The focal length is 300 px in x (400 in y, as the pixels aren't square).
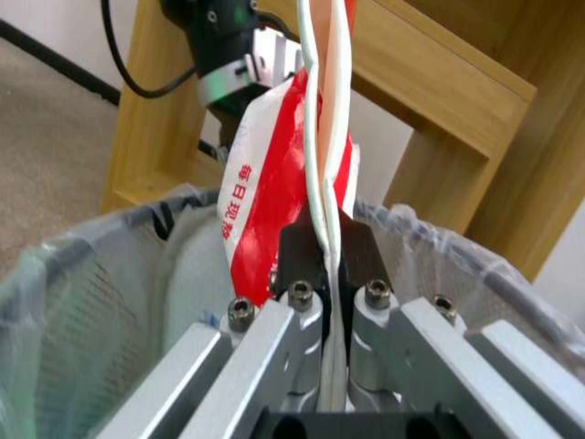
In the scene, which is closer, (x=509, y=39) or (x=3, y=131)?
(x=509, y=39)

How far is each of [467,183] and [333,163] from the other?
0.439 m

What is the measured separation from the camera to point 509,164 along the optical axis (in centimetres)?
50.6

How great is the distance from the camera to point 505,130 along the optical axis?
0.413m

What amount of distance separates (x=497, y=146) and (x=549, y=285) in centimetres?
100.3

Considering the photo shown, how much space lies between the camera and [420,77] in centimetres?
40.8

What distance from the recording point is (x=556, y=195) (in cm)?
41.4

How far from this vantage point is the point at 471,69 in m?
0.398

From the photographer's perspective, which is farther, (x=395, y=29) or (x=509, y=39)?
(x=509, y=39)

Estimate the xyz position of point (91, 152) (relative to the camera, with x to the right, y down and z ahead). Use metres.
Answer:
(-0.643, -0.162, 0.928)

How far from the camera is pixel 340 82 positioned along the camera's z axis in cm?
13.2

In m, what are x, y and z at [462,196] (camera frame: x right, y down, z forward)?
(0.277, -0.030, 0.482)

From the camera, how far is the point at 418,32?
394 mm

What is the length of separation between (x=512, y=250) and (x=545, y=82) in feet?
0.746

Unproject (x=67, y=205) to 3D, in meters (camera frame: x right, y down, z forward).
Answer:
(-0.550, -0.027, 0.709)

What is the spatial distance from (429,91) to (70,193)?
83.8 cm

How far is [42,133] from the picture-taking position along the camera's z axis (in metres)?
0.887

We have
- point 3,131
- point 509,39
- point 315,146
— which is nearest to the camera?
point 315,146

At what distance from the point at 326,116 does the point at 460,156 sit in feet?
1.528

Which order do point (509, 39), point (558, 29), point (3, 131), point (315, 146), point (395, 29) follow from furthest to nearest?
point (3, 131) → point (509, 39) → point (558, 29) → point (395, 29) → point (315, 146)

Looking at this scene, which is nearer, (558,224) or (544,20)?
(558,224)

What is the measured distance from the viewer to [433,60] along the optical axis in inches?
15.75

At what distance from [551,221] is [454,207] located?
12.4 cm
